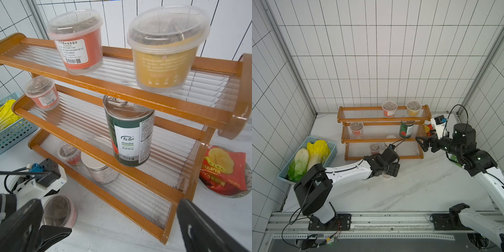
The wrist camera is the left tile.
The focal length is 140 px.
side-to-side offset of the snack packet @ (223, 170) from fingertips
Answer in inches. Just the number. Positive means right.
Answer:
10.3
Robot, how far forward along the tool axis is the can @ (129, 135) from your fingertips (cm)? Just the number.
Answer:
11.1
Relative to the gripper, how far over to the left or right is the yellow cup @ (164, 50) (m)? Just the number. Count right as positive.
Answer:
0.049
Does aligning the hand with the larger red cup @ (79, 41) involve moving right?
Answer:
no
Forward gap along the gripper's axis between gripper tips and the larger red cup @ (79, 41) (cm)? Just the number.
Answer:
15.3
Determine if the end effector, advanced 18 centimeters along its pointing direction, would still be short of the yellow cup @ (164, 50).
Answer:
no
